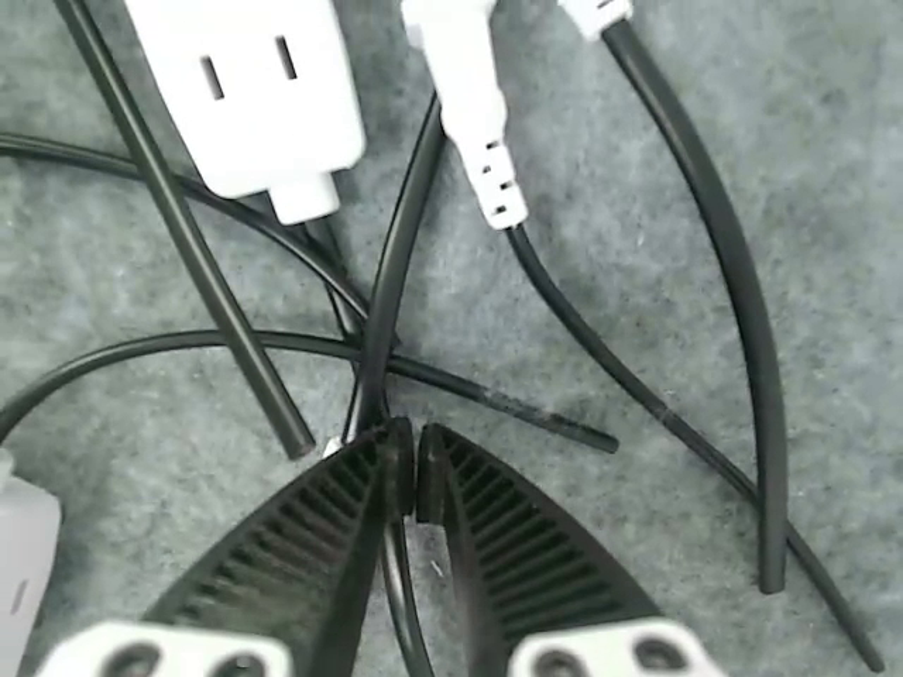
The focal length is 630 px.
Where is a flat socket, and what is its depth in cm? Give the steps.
Location: (261, 92)
Endpoints: (173, 121), (351, 77)
Size in the image = √((351 - 173)² + (121 - 77)²) = 183 px
True size ≈ 2.9 cm
Depth = focal length · true size / size in the image = 630 · 2.9 / 183 = 10.0 cm
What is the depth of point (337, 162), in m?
0.11
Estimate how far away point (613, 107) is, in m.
0.12
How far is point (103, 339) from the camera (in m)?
0.12
